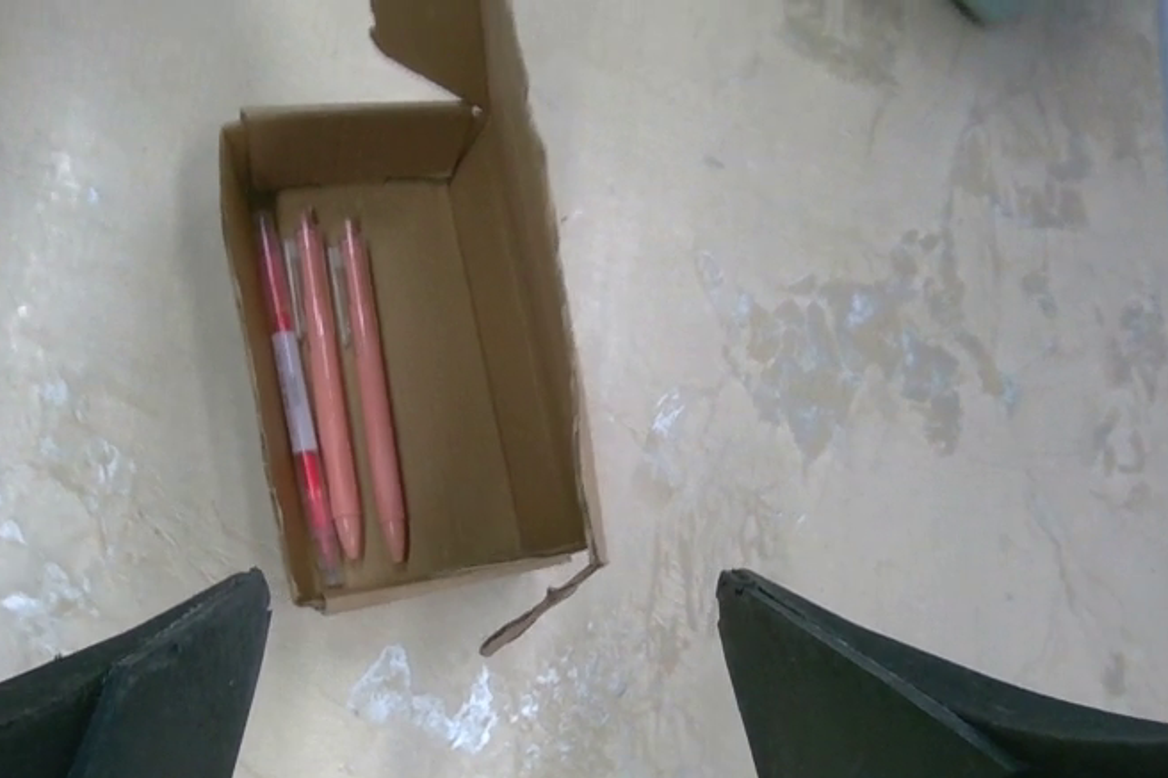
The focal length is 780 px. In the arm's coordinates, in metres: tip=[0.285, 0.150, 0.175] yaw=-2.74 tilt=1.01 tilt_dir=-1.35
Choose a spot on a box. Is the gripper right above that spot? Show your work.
Box: at (429, 170)
Where the gripper would land: (371, 632)
Gap right in the image: about 0.015 m
Gap up in the image: about 0.197 m
Image right, in the arm's axes = (cos(yaw), sin(yaw)) = (cos(-2.74), sin(-2.74)) = (-0.920, -0.391)
Image up, in the arm's axes = (-sin(yaw), cos(yaw)) = (0.391, -0.920)
Move = gap right * image right + gap up * image up = 0.015 * (-0.920, -0.391) + 0.197 * (0.391, -0.920) = (0.063, -0.187) m
New position = tip + move = (0.285, 0.150) + (0.063, -0.187) = (0.348, -0.037) m
Length of the move = sqrt(0.063^2 + (-0.187)^2) = 0.197 m
Lined up (within 0.02 m)? 0.197 >= 0.02, so no
